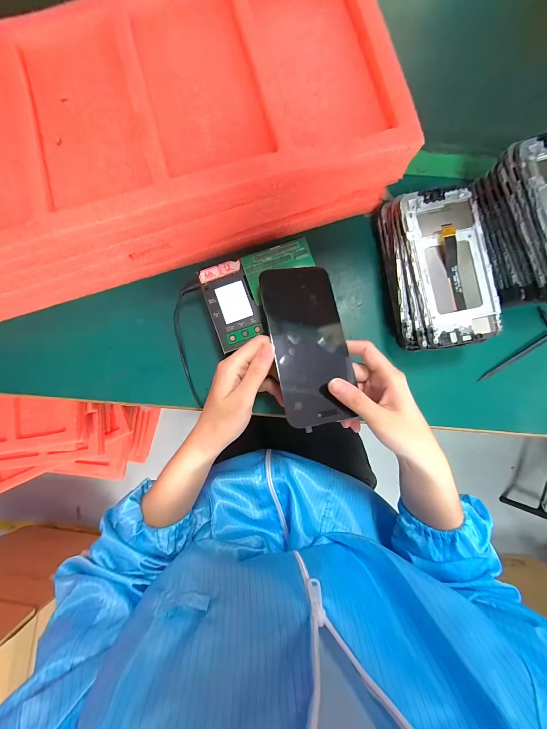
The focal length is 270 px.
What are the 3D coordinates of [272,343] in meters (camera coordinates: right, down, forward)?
(-0.001, -0.020, 0.255)

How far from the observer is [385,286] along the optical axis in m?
0.318

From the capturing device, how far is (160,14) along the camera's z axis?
9.34 inches

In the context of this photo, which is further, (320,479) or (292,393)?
(320,479)

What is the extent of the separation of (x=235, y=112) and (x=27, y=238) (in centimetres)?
20.4

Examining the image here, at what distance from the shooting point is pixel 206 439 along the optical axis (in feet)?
0.812

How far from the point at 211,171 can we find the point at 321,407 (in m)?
0.220

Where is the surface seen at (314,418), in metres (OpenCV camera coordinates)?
(0.037, 0.049, 0.244)

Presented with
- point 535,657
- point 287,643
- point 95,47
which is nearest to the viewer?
point 287,643

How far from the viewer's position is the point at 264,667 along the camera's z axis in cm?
18.3

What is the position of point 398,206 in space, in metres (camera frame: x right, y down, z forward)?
(0.129, -0.163, 0.278)

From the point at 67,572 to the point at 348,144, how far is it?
506mm

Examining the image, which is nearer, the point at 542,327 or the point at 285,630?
the point at 285,630

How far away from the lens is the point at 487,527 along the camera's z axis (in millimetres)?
292

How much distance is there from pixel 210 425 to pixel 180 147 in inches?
9.50

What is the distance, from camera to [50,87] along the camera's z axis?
0.242 metres

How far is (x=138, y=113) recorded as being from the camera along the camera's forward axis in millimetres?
232

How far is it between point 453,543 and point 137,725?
11.77 inches

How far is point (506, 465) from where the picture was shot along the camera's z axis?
41.74 inches

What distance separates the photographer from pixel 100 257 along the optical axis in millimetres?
261

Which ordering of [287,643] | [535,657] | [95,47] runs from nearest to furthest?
[287,643]
[535,657]
[95,47]

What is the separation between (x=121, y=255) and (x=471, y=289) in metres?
0.355

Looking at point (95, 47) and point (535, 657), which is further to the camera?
point (95, 47)
